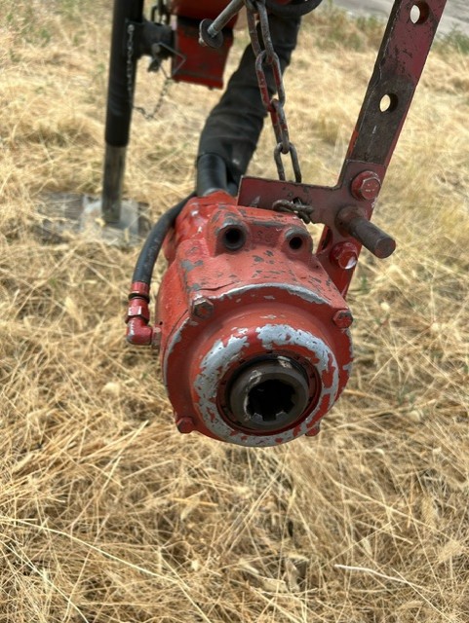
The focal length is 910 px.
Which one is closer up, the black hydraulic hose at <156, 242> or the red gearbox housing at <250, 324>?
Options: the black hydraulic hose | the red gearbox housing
the red gearbox housing

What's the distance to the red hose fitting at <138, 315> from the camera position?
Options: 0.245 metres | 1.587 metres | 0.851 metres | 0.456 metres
0.851 metres

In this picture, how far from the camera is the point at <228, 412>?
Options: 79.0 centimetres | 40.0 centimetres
79.0 centimetres

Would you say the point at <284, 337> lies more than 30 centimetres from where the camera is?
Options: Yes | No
Yes

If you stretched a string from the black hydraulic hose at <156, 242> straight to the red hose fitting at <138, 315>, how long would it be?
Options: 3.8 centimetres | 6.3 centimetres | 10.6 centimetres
10.6 centimetres

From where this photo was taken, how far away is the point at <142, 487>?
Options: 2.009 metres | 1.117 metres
1.117 metres

